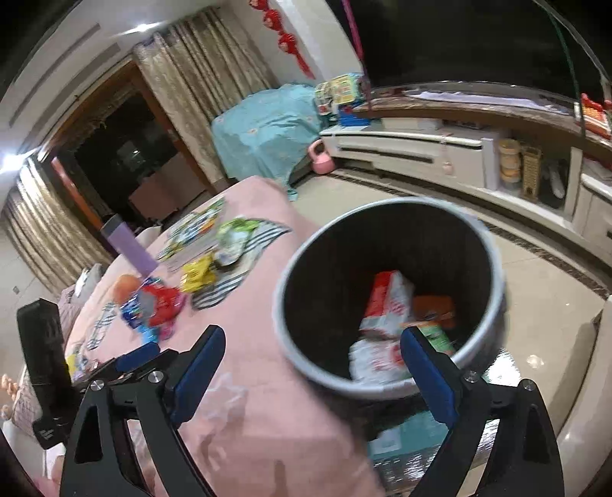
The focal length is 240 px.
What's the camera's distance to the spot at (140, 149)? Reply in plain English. In this image, the depth of the spot at (140, 149) is roughly 261.5cm.
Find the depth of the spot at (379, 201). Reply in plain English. The image puts the spot at (379, 201) at a depth of 25.2cm.
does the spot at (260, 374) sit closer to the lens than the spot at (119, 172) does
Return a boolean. true
